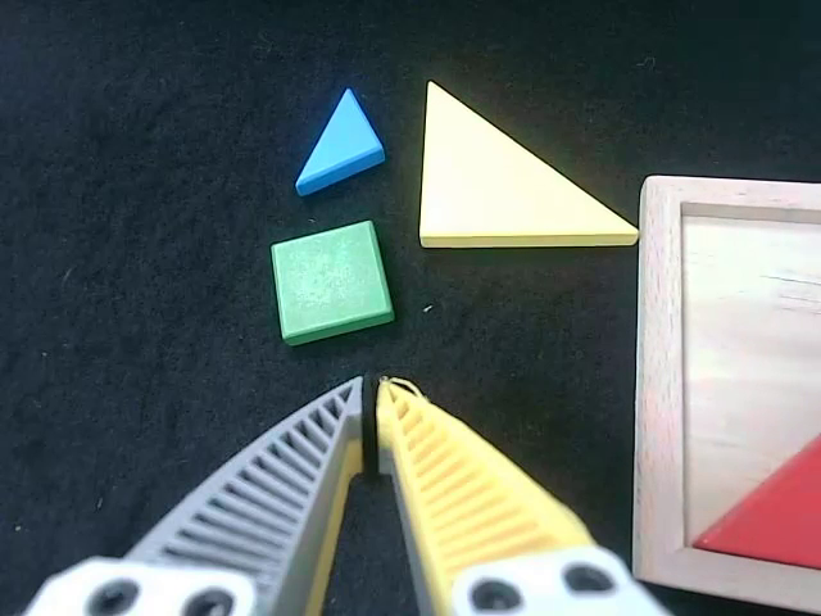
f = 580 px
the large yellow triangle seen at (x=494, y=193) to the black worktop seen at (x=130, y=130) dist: 14.8cm.
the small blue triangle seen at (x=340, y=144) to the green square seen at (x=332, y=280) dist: 5.5cm.
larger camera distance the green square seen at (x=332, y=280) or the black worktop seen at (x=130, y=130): The black worktop.
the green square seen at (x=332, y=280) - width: 3.5cm.
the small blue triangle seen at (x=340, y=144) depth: 20.9cm.
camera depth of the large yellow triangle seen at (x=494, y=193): 19.4cm.
